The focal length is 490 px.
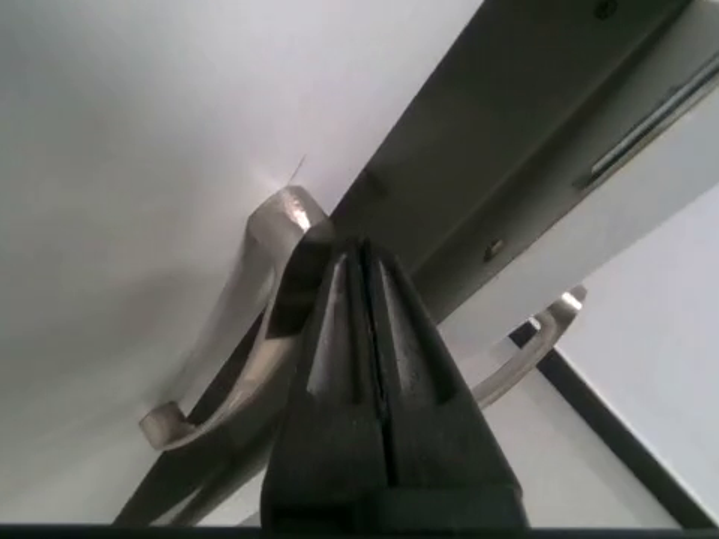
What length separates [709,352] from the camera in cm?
103.8

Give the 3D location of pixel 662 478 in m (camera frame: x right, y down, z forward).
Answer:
(0.666, 0.462, 1.114)

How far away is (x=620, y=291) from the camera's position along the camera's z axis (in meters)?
1.100

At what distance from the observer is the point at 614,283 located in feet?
3.574

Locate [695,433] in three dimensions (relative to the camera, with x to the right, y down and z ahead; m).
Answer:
(0.723, 0.355, 1.097)

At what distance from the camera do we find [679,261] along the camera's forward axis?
3.348ft

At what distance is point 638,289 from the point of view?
108.0 centimetres

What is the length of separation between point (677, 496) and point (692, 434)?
142 millimetres

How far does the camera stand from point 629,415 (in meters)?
1.154

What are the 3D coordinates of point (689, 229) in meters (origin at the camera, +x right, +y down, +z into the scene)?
(0.634, -0.076, 0.985)

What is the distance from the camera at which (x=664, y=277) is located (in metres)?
1.045

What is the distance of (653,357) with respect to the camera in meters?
1.104

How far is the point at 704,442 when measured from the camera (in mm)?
1091

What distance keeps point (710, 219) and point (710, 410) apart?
1.355 feet
